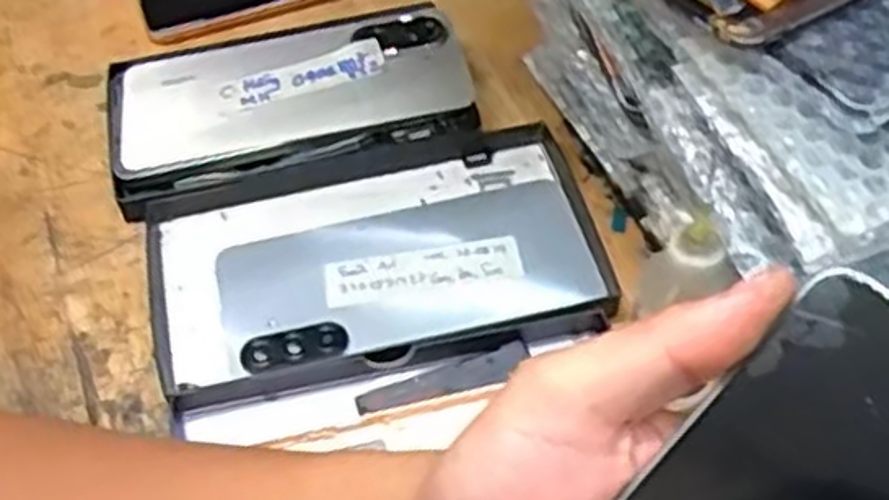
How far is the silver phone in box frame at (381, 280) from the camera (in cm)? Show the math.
Opposite edges: (151, 312), (587, 208)
True span parallel to the image plane ≈ 20.0 cm
Span in the image = sqrt((587 - 151)^2 + (312 - 208)^2) = 448 px
Focal length ≈ 1030 px
Depth = focal length * true span / span in the image = 1030 * 20.0 / 448 = 46.0 cm
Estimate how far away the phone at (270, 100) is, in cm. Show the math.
Opposite edges: (108, 149), (462, 48)
True span parallel to the image plane ≈ 18.2 cm
Span in the image = sqrt((462 - 108)^2 + (149 - 48)^2) = 368 px
Depth = focal length * true span / span in the image = 1030 * 18.2 / 368 = 50.9 cm
